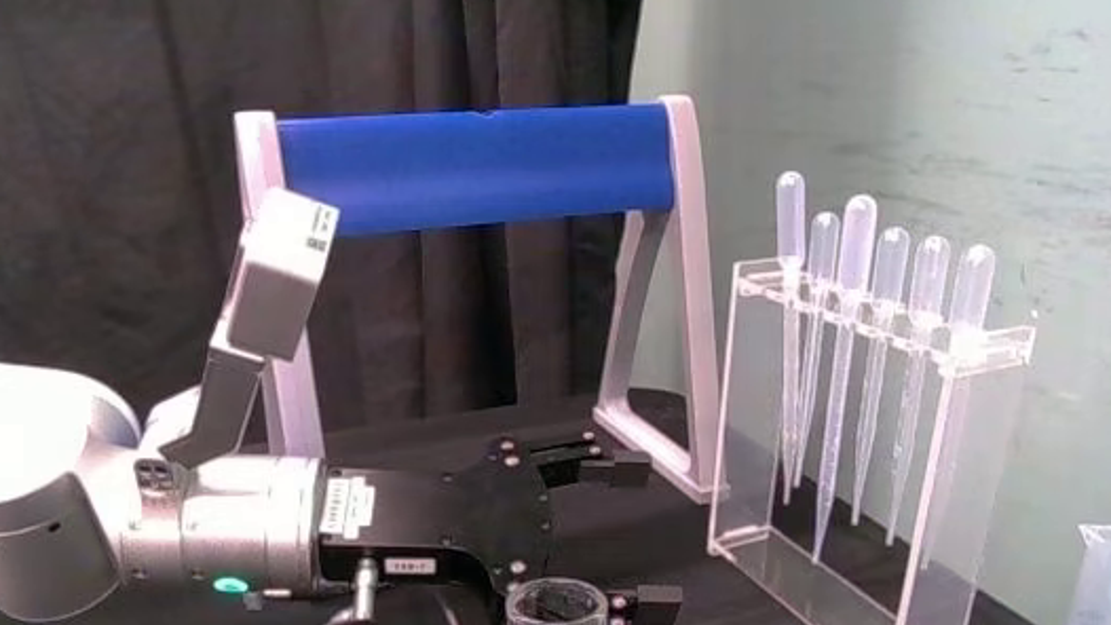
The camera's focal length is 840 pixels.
- What does the blue bar near (x=408, y=169) measure across? Roughly is fine. Answer in a sentence.
- The blue bar near (x=408, y=169) measures 69 millimetres across.
- please estimate depth for the blue bar near (x=408, y=169)
Roughly is fine. Answer in a sentence.
- The blue bar near (x=408, y=169) sits 511 millimetres from the camera.
